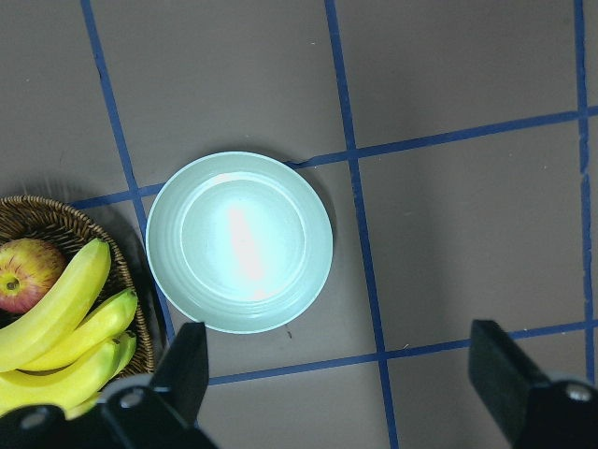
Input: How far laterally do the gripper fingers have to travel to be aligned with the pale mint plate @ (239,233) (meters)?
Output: left by 0.091 m
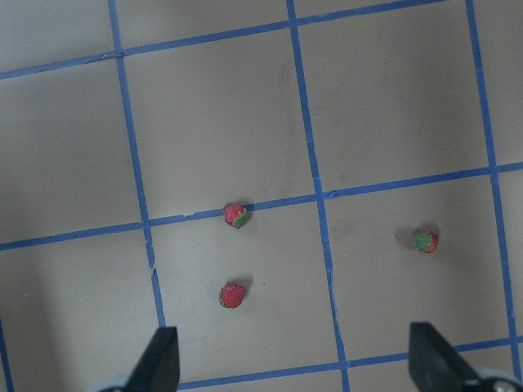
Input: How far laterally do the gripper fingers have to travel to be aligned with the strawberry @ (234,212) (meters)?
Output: left by 0.052 m
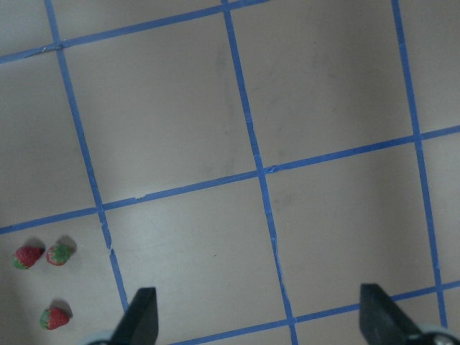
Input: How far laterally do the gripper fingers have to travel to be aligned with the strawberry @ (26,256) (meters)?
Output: left by 0.308 m
